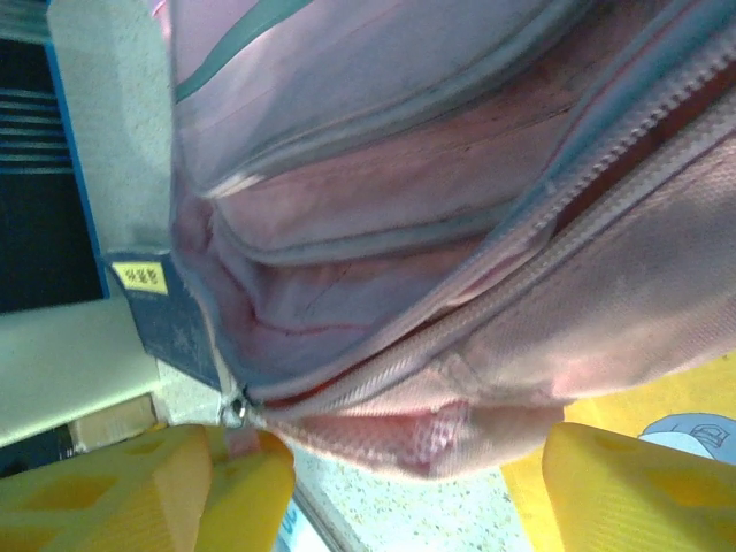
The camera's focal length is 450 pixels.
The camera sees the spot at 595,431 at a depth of 8.4 centimeters.
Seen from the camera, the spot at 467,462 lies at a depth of 11.6 centimeters.
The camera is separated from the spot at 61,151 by 65.5 centimeters.
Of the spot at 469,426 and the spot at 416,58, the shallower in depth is the spot at 469,426.
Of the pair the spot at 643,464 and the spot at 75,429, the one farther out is the spot at 75,429.
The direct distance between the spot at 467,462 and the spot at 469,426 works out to 1.1 centimeters.
